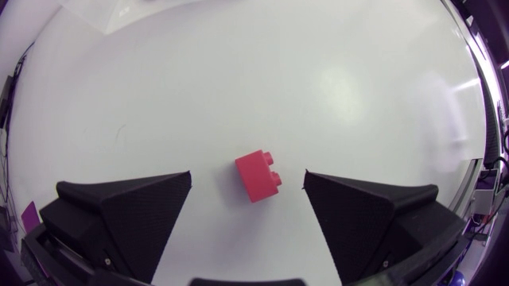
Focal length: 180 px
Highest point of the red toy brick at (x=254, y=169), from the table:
3.3 centimetres
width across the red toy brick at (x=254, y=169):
1.8 centimetres
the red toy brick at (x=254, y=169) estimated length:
3.0 centimetres
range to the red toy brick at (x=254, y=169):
11.4 centimetres
